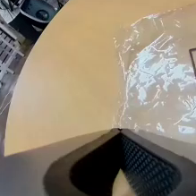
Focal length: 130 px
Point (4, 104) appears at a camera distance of 2606 mm.
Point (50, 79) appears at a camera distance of 252 mm.
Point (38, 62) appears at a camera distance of 331 mm.
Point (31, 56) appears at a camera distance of 396 mm.
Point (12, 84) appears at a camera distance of 2812 mm.
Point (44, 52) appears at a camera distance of 340 mm.
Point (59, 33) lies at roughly 337 mm from the camera.
